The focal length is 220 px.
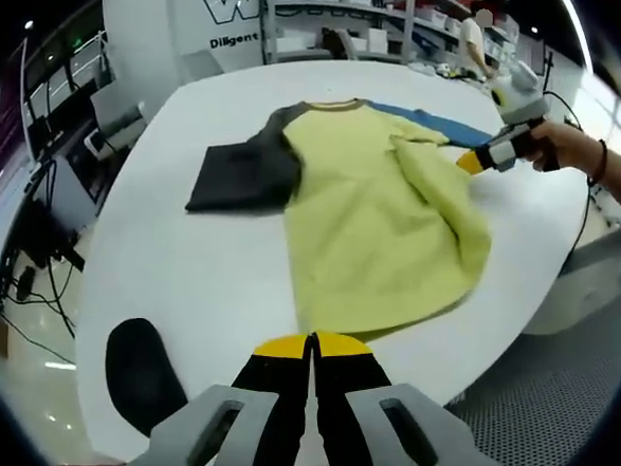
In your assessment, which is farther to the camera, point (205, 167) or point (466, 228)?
point (205, 167)

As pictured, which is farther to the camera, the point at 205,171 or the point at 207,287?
the point at 205,171

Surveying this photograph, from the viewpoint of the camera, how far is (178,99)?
570mm

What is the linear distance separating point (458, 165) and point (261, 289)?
0.880ft

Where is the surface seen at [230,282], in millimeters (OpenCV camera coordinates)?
(-67, 41, 174)

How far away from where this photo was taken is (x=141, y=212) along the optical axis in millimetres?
231

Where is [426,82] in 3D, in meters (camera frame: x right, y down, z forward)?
(0.482, -0.623, 0.683)

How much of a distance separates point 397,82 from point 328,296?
76.9 centimetres

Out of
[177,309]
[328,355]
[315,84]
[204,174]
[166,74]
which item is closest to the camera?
[328,355]

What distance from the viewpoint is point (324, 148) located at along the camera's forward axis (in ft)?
0.942

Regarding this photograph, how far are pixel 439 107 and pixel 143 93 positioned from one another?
2.426 metres

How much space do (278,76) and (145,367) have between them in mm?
806

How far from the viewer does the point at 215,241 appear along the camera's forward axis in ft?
0.659

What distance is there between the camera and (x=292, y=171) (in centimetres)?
23.3

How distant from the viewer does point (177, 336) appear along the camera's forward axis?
0.469 feet

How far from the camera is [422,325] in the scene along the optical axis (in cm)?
14.6

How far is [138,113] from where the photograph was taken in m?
1.221
